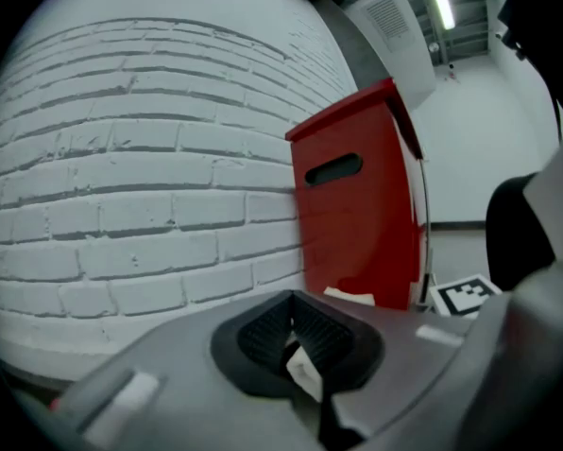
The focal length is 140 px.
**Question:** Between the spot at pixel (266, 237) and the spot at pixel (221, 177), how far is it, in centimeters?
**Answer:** 14.1

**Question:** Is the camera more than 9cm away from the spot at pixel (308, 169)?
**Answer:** yes

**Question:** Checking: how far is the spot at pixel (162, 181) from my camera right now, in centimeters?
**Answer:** 17.7

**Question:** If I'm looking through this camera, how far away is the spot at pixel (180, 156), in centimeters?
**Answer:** 19.0

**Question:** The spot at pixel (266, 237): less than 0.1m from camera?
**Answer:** no

